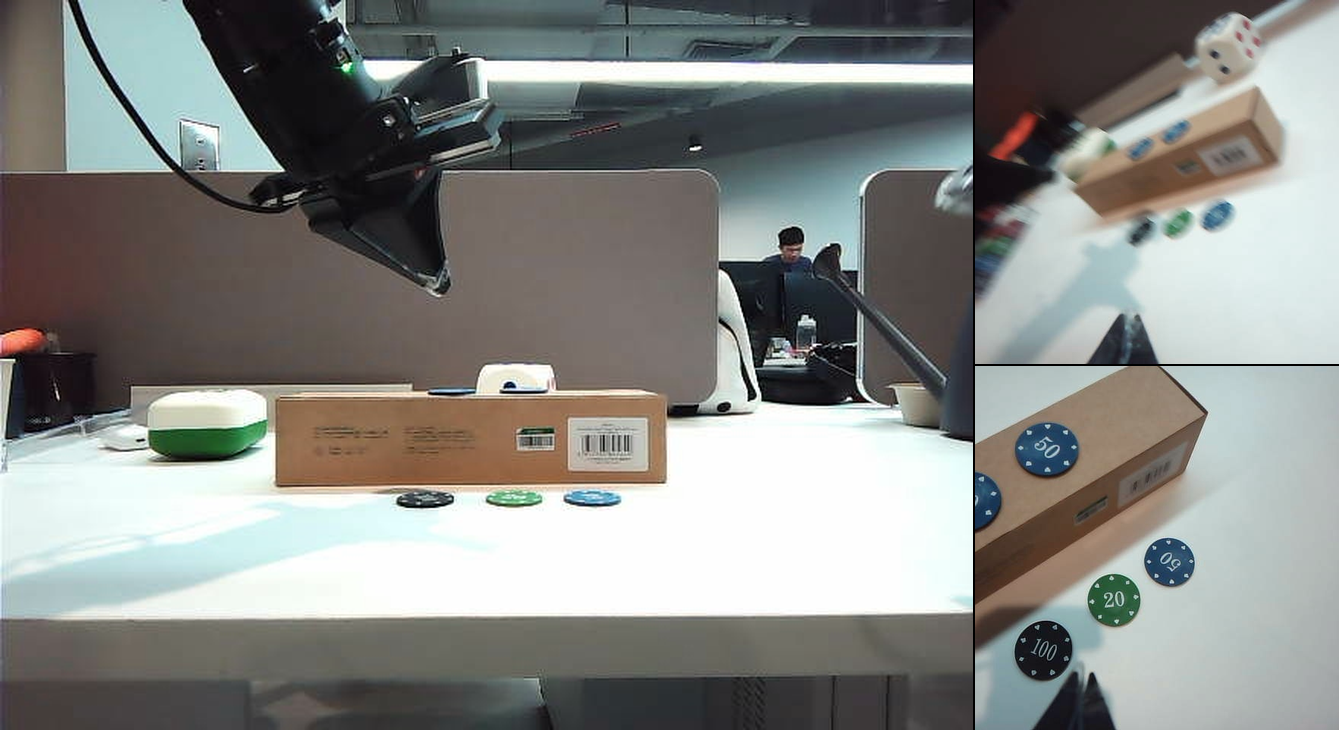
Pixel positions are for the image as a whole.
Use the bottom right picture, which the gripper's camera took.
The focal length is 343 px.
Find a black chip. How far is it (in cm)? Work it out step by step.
Position in the image: (1043, 650)
Opposite edges: (1014, 650), (1072, 650)
Size in pixels = 1072 - 1014 = 58 px
Physical size ≈ 3.9 cm
Depth = focal length · physical size / size in pixels = 343 · 3.9 / 58 = 23.1 cm
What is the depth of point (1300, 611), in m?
0.258
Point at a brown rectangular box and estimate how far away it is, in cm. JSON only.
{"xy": [1115, 419], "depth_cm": 22.7}
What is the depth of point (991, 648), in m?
0.239
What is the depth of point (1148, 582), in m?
0.260
